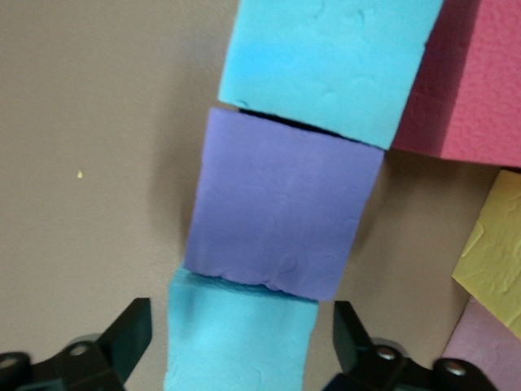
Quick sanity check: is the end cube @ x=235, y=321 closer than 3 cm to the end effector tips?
no

